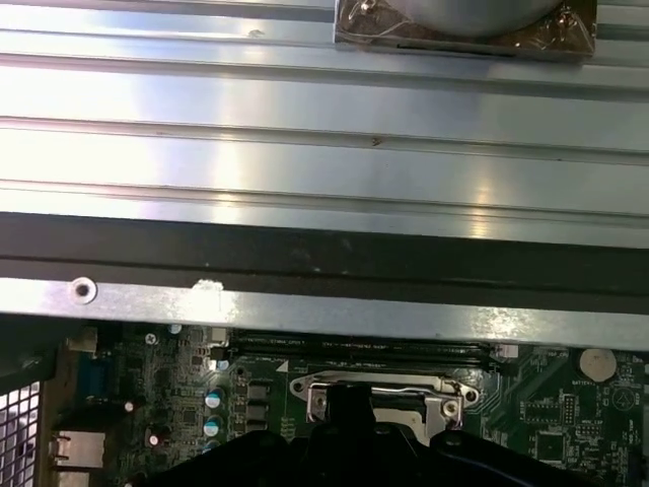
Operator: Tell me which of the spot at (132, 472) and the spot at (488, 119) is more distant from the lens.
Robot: The spot at (488, 119)
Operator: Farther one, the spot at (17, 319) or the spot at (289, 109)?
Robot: The spot at (289, 109)
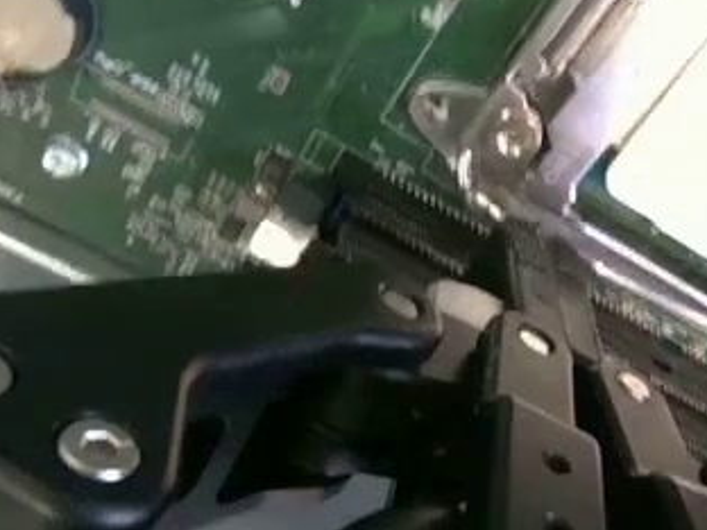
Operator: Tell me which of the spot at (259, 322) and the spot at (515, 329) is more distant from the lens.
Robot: The spot at (515, 329)
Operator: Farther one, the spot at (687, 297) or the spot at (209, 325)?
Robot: The spot at (687, 297)
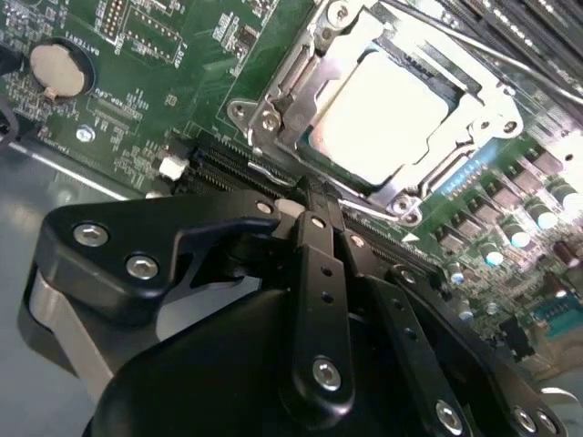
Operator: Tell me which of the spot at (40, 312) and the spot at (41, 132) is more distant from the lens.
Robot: The spot at (41, 132)
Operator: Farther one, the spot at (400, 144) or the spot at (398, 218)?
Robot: The spot at (398, 218)
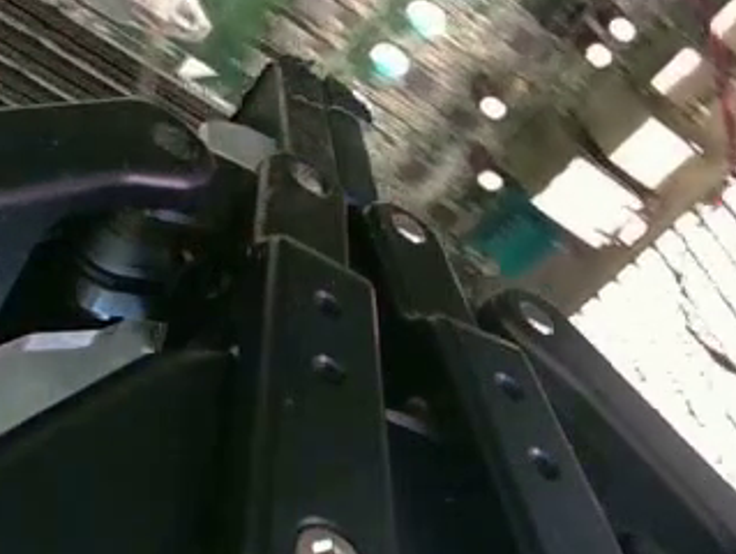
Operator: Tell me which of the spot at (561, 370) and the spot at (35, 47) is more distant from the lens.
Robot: The spot at (35, 47)
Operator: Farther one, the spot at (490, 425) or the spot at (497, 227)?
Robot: The spot at (497, 227)
